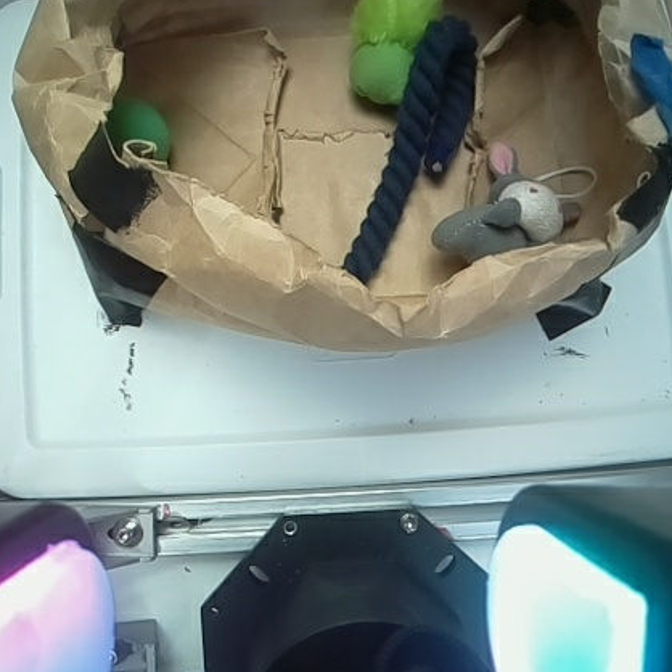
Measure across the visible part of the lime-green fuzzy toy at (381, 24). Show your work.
Physical size ≈ 3.6 cm
Edges: (354, 12), (418, 42)
Size in the image = √((418 - 354)² + (42 - 12)²) = 71 px
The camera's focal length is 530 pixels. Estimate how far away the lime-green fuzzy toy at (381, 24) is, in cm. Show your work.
Distance from the camera = focal length · physical size / size in the image = 530 · 3.6 / 71 = 26.9 cm
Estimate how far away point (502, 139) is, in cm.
28.7
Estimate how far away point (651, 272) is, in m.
0.281
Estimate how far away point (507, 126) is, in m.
0.286
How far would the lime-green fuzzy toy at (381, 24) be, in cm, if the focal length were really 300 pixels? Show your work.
Distance from the camera = focal length · physical size / size in the image = 300 · 3.6 / 71 = 15.2 cm
